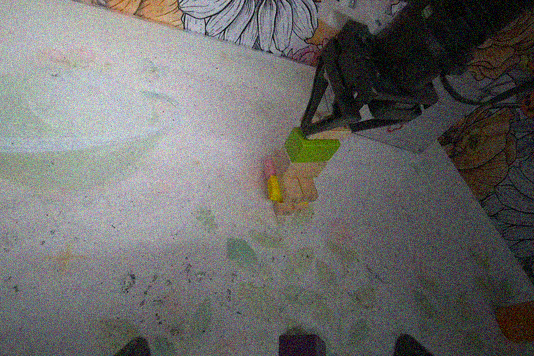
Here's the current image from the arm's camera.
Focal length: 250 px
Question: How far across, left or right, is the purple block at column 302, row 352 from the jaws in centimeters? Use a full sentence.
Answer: I need to move sideways to line up with the purple block at column 302, row 352, and the move is 3.2 centimetres right.

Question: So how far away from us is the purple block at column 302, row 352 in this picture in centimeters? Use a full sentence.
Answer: The purple block at column 302, row 352 appears at a camera distance of 26.1 centimetres.

